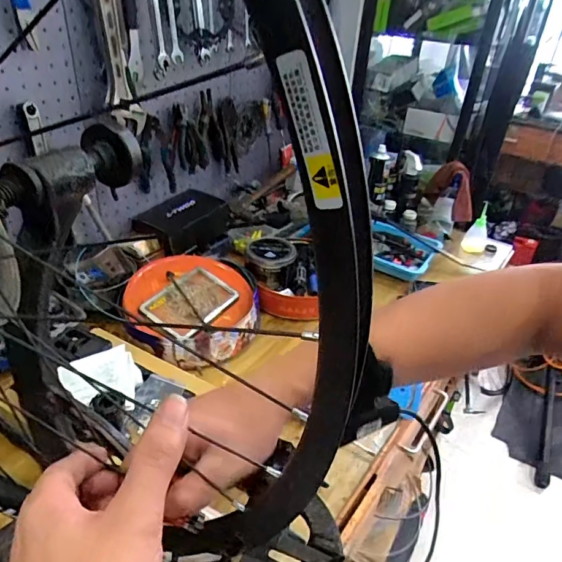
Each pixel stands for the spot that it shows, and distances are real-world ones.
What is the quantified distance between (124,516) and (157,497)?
0.051 feet

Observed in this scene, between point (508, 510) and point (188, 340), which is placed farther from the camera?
point (508, 510)

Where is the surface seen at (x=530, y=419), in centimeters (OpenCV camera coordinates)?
(104.3, 57.8, 187.5)

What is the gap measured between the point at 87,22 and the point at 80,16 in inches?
0.62

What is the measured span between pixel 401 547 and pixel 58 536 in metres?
1.031

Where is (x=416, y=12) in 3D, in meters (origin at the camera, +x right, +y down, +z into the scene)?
(0.441, -0.870, 1.454)

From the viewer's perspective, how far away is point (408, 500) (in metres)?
1.120

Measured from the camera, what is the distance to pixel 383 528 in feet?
3.333

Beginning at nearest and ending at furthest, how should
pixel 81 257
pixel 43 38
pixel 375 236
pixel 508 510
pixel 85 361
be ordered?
pixel 85 361 → pixel 43 38 → pixel 81 257 → pixel 375 236 → pixel 508 510

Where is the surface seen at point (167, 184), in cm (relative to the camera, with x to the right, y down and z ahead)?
(-28.8, -24.6, 114.1)

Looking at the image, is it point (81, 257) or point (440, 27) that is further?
point (440, 27)

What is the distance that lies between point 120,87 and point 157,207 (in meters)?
0.323

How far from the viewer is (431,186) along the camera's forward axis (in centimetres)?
142.9

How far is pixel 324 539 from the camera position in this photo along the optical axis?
11.44 inches

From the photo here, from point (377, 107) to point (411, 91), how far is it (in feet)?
0.445

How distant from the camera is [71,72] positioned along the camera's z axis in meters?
0.877

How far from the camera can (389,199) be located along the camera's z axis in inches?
56.99

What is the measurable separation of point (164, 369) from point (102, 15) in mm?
665

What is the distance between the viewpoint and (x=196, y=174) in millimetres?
1235

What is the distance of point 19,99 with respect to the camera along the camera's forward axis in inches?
32.00

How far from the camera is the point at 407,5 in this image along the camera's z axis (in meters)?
1.541

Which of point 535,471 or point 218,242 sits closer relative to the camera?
point 218,242

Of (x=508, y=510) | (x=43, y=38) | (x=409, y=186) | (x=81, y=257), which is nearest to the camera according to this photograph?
(x=43, y=38)
